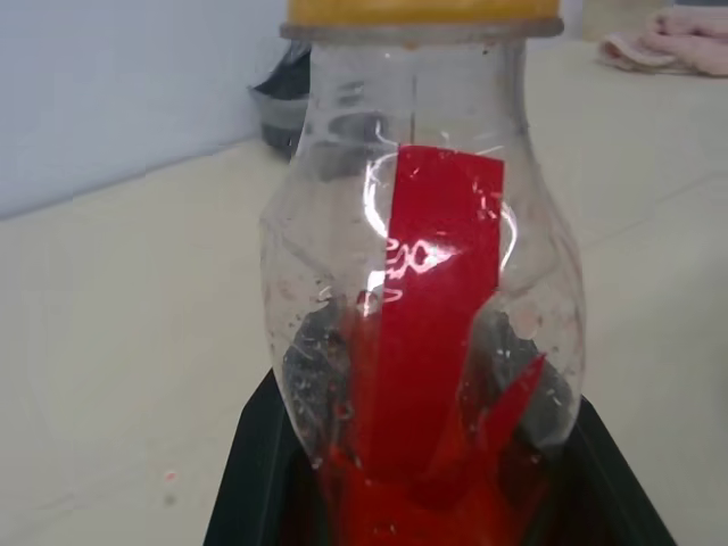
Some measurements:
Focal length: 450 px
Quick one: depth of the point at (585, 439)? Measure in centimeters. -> 6.6 centimeters
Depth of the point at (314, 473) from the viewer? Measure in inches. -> 2.5 inches
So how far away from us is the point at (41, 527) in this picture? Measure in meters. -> 0.178 meters
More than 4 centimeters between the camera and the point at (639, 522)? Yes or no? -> Yes
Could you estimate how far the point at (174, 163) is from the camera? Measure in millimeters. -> 494 millimeters
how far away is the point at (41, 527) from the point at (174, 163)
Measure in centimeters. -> 39.7 centimeters
